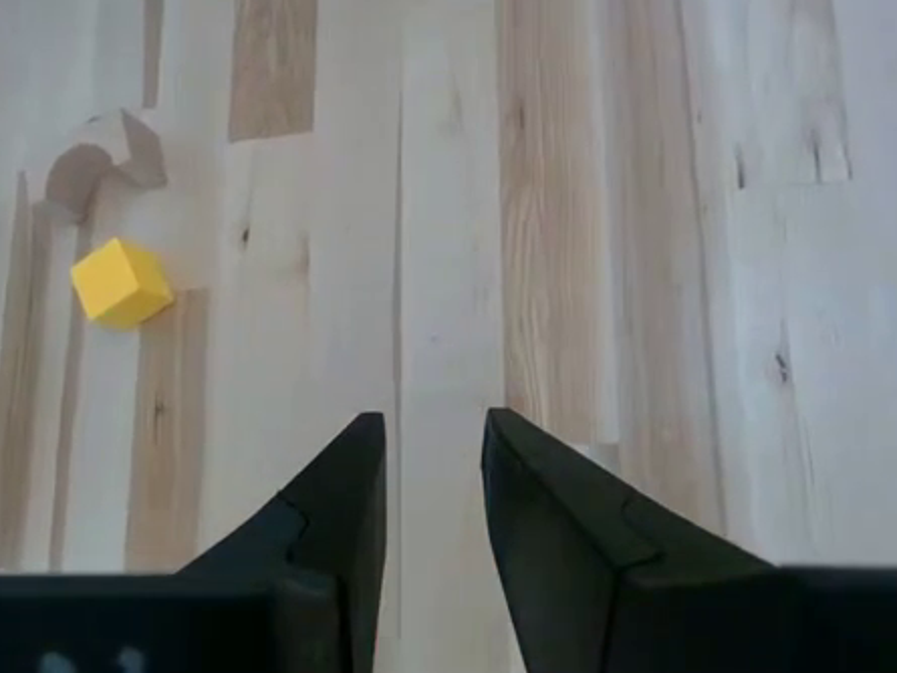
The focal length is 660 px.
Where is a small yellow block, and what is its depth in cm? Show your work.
Pixel: (117, 281)
Edge pixels: (84, 307), (155, 262)
Span in pixels = √((155 − 84)² + (307 − 262)²) = 84 px
Physical span ≈ 3.8 cm
Depth = focal length × physical span ÷ span in pixels = 660 × 3.8 ÷ 84 = 29.9 cm
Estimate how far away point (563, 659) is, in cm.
7.4
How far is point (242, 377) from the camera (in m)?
0.304
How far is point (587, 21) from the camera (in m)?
0.285
